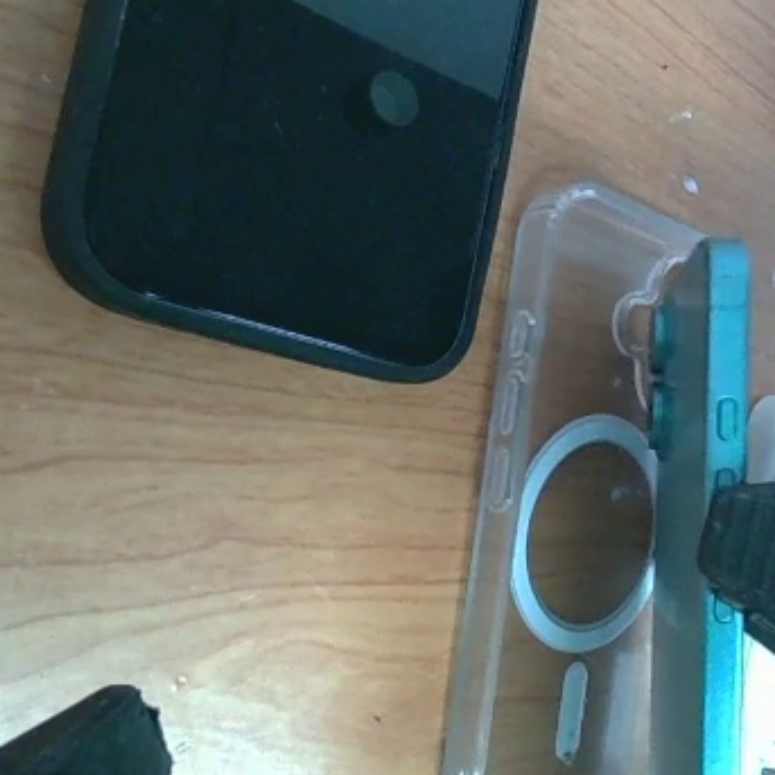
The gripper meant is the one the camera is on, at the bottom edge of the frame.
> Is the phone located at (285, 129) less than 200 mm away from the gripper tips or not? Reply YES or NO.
YES
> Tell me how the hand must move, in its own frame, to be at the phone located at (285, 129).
40 mm to the left, 54 mm up, 74 mm forward
